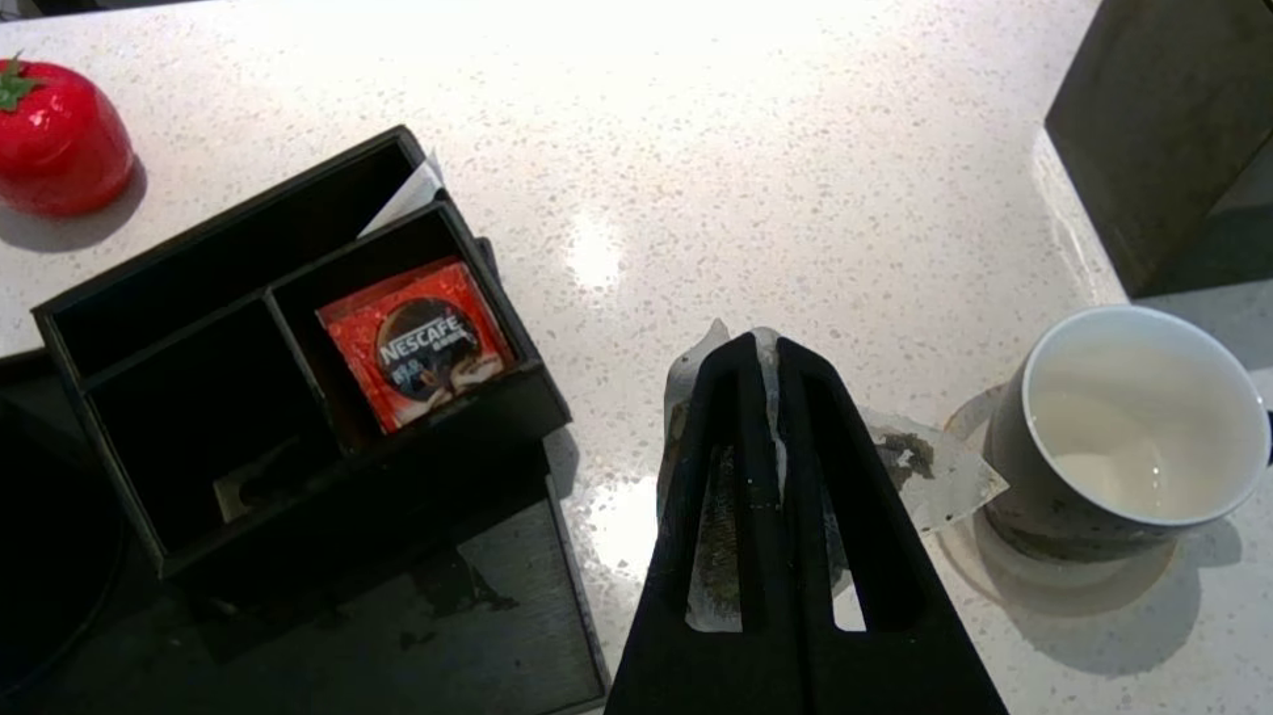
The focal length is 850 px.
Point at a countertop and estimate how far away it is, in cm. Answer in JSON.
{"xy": [772, 164], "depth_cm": 48.5}
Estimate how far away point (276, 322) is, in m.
0.34
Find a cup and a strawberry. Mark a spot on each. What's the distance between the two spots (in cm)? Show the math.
Cup: at (1131, 434), depth ~ 34.7 cm
Strawberry: at (34, 138), depth ~ 41.2 cm
Offset in the image plane ~ 52.3 cm
Depth offset = 41.2 - 34.7 = 6.5 cm
Total distance = sqrt(offset in the image plane**2 + depth offset**2) = sqrt(52.3**2 + 6.5**2) = 52.7 cm
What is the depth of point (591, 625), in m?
0.37
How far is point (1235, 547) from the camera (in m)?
0.39
